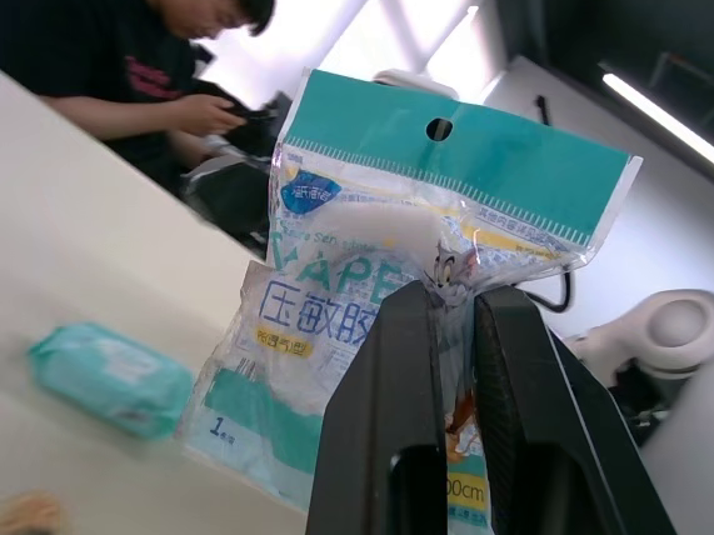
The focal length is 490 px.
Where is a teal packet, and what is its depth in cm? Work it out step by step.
Position in the image: (120, 380)
Edge pixels: (90, 411), (127, 339)
Size in pixels = √((127 − 90)² + (411 − 339)²) = 81 px
Actual size ≈ 4.6 cm
Distance from the camera = focal length × actual size ÷ size in pixels = 490 × 4.6 ÷ 81 = 27.8 cm
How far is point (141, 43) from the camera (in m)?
0.946
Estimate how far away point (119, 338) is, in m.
0.297
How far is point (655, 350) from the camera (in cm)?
31.3
